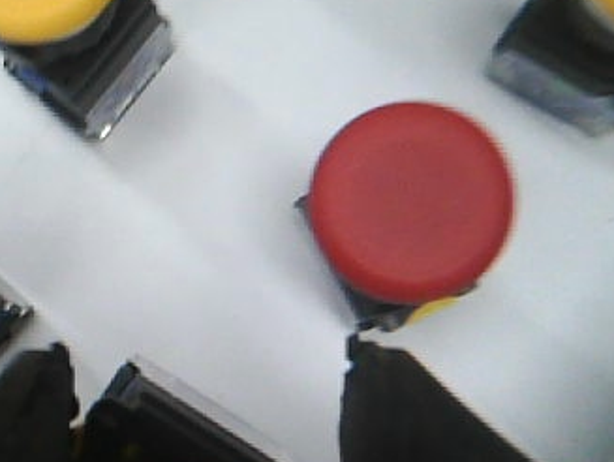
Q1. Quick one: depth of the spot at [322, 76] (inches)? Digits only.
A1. 10.1

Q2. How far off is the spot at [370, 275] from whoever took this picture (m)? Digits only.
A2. 0.174

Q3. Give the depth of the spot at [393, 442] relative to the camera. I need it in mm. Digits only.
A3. 95

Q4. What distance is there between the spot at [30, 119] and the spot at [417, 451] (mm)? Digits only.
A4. 192

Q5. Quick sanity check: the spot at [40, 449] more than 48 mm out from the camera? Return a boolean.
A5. true

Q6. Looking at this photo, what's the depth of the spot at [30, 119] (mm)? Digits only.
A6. 251

